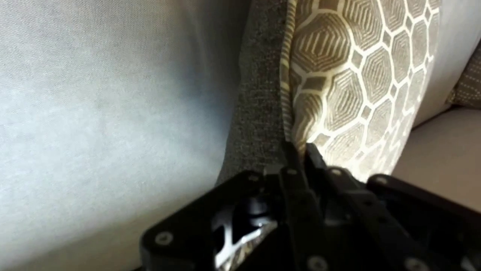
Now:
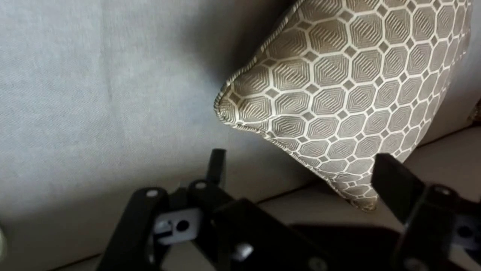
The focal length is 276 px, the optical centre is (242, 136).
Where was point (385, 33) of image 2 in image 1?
hidden
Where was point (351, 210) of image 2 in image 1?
hidden
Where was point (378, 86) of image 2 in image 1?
hidden
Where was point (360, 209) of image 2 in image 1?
hidden
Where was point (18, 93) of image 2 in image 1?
out of view
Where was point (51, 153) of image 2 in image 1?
out of view
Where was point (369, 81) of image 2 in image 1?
hidden
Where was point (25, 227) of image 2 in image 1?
out of view
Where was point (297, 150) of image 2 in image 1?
hidden
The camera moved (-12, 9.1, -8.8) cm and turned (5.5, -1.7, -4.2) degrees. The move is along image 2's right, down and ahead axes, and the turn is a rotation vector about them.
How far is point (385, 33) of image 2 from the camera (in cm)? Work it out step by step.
In image 1: hidden, so can't triangulate
Depth by eye ≈ 36.6 cm
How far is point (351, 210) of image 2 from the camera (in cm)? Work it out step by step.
In image 1: hidden, so can't triangulate
Depth by eye ≈ 59.7 cm
